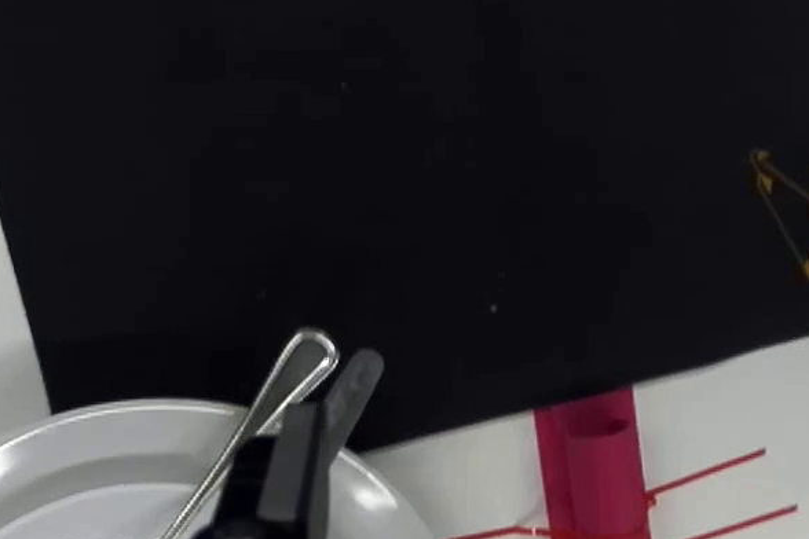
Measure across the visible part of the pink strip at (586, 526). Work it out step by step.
Physical size ≈ 3.9 cm
Edges: (552, 531), (645, 519)
Size in pixels = √((645 - 552)² + (531 - 519)²) = 94 px
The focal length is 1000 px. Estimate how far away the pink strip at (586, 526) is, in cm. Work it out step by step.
Depth = focal length × physical size / size in pixels = 1000 × 3.9 / 94 = 41.5 cm
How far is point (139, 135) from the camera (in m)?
0.354
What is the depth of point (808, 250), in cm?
40.7
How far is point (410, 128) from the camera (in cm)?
37.0
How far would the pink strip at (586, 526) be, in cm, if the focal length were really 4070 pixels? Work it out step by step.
Depth = focal length × physical size / size in pixels = 4070 × 3.9 / 94 = 168.9 cm
